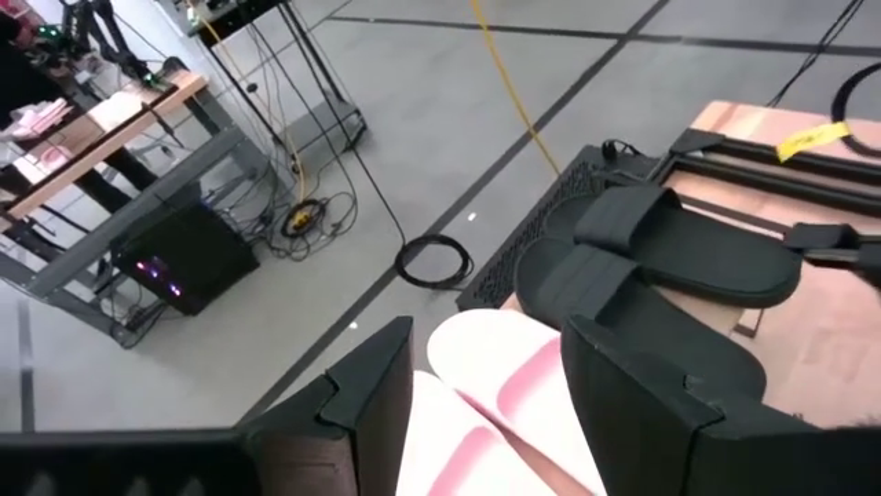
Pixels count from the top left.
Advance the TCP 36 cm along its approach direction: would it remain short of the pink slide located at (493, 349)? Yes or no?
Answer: No
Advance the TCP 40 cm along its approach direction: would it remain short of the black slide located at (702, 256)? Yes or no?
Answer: No
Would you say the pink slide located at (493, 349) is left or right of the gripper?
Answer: Right, judging by the image.
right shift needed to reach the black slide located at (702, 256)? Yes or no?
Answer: Yes
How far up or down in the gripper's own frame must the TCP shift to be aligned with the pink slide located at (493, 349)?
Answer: In the gripper frame, the vertical correction needed to align with the pink slide located at (493, 349) is 16.3 cm down.
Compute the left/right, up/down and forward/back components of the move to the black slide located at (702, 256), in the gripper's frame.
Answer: It's 23.1 cm right, 9.0 cm down and 29.2 cm forward in the gripper's frame.
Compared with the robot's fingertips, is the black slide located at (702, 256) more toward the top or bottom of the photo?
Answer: The black slide located at (702, 256) is closer to the top edge than the robot's fingertips.
